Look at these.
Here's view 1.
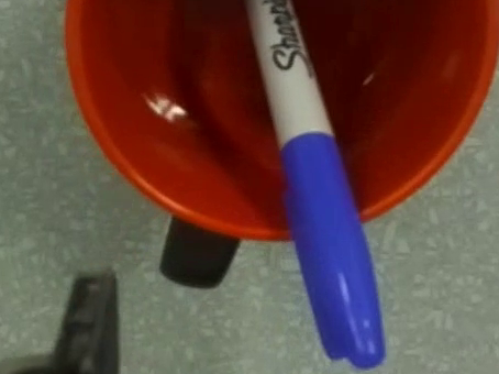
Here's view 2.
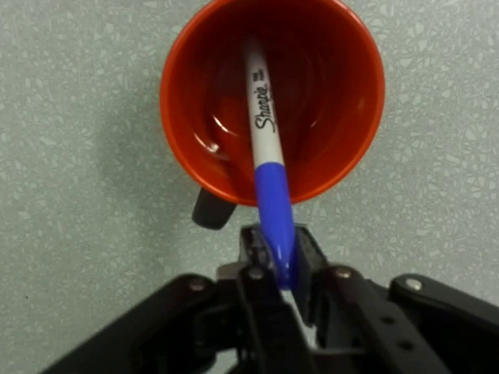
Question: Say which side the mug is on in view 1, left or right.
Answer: left

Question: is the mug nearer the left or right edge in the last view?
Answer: right

